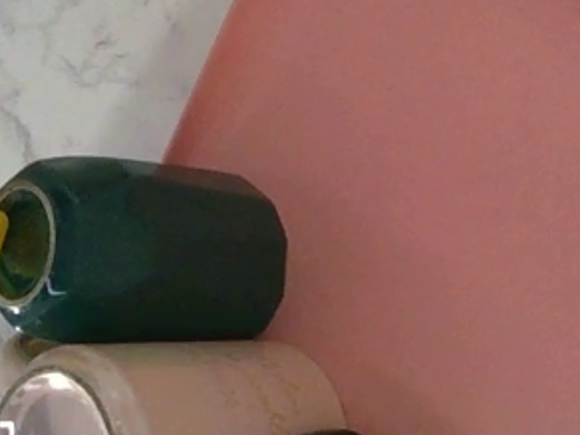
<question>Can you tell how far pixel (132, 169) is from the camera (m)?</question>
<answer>The distance between the lens and pixel (132, 169) is 0.309 m.</answer>
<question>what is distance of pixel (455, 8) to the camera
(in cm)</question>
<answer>Pixel (455, 8) has a depth from the camera of 31.5 cm.</answer>
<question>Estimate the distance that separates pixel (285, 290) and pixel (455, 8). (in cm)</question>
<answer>The real-world distance between pixel (285, 290) and pixel (455, 8) is approximately 14.1 cm.</answer>
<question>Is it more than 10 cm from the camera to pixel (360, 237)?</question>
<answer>yes</answer>
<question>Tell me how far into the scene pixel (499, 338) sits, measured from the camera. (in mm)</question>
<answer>Along the camera's viewing axis, pixel (499, 338) is 290 mm out.</answer>
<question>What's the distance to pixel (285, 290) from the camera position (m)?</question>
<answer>From the lens, pixel (285, 290) is about 0.352 m away.</answer>
